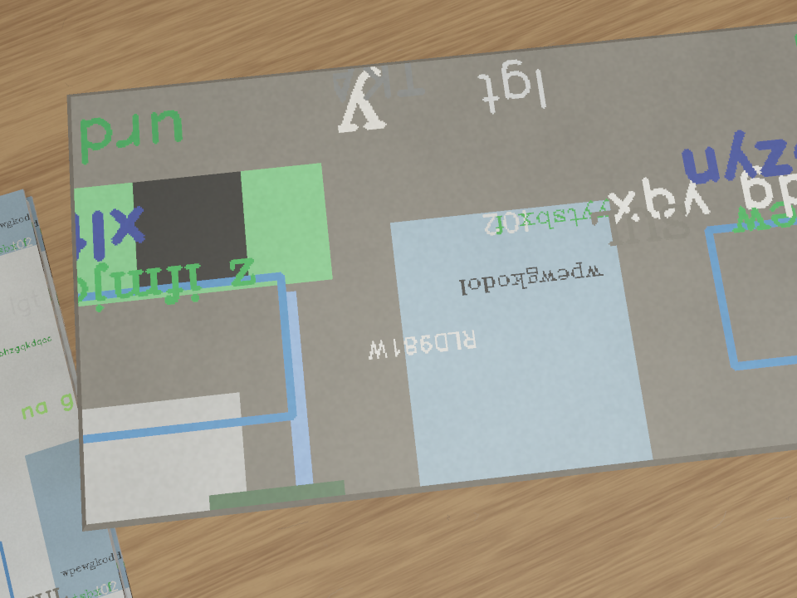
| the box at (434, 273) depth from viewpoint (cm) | 11.7 |
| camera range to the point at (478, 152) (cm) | 12.0 |
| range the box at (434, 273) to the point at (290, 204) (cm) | 2.1 |
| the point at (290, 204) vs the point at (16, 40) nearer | point at (290, 204) |
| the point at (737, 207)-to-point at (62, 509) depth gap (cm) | 19.1 |
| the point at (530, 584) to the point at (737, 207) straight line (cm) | 22.6 |
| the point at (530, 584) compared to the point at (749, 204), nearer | point at (749, 204) |
